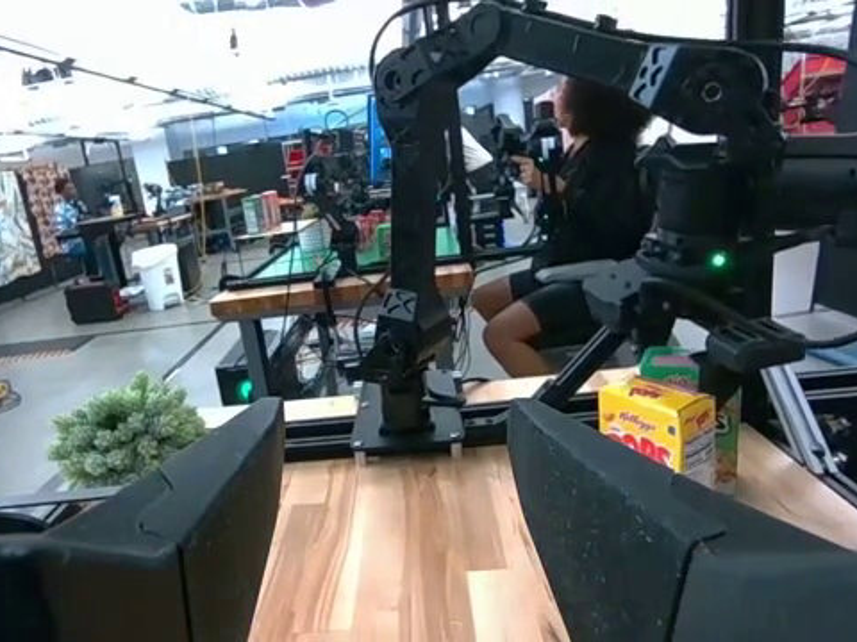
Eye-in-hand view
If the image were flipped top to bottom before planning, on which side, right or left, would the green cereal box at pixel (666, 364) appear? Right
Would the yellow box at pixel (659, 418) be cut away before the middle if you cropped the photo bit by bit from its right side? Yes
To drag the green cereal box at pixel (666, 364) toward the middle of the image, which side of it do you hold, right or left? Left
